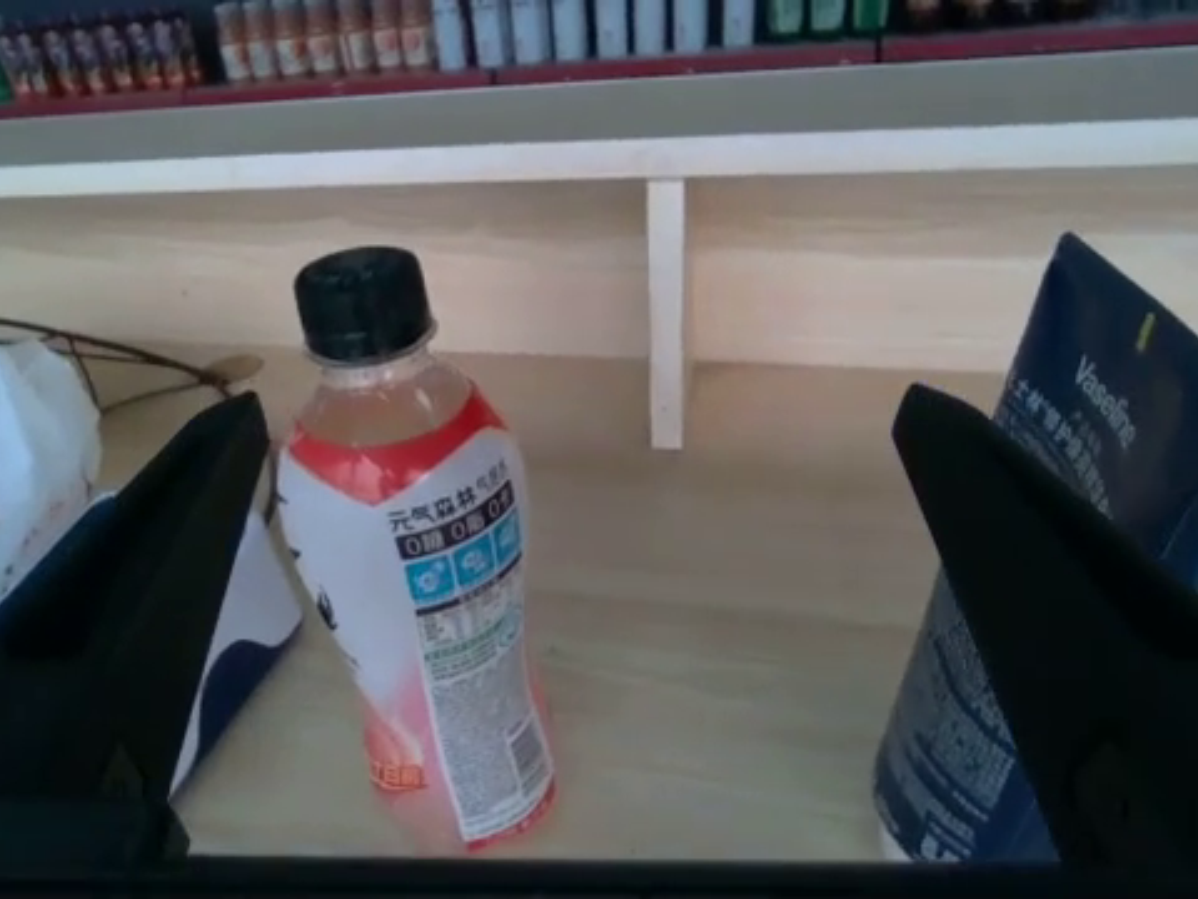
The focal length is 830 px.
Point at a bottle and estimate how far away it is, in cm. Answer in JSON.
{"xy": [430, 600], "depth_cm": 19.6}
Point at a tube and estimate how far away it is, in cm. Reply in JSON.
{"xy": [1141, 398], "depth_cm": 15.7}
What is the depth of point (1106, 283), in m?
0.168
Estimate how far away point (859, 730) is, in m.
0.306
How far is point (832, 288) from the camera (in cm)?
49.7
